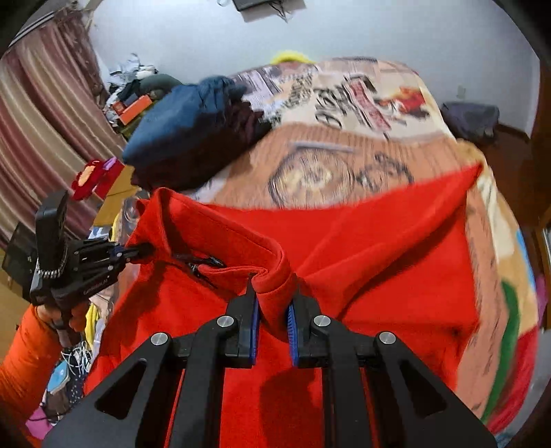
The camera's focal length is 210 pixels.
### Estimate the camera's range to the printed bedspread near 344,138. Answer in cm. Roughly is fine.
Approximately 35 cm.

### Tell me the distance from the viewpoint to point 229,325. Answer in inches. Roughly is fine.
Roughly 3 in from the viewpoint.

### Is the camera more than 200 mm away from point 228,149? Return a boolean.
True

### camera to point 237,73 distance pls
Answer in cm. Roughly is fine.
Somewhere near 66 cm.

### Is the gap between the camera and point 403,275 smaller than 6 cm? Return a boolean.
False

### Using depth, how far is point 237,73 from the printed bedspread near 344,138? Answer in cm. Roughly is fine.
My estimate is 59 cm.

